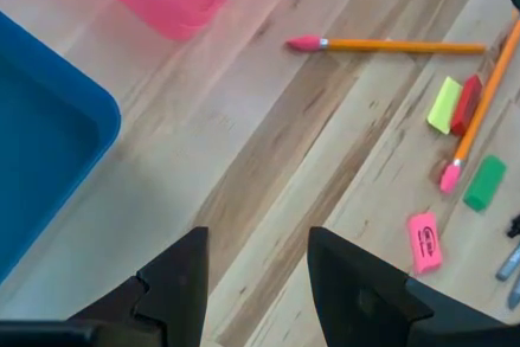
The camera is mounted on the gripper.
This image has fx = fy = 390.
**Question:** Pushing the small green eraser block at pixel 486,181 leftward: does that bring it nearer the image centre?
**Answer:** Yes

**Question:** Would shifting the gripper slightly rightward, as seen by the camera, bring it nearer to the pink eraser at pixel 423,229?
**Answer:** Yes

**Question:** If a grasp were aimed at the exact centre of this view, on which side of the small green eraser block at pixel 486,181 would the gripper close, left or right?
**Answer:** Left

